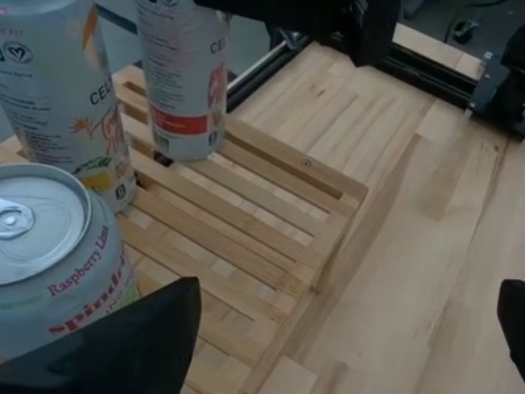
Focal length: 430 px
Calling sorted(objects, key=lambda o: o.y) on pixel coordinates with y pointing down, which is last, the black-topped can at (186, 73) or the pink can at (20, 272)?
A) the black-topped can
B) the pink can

B) the pink can

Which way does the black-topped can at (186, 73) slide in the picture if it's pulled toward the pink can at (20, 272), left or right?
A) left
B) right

A) left

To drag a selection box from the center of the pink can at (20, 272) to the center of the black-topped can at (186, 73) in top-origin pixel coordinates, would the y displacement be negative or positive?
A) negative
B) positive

A) negative

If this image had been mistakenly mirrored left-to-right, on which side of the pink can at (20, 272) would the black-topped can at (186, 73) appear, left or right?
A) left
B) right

A) left

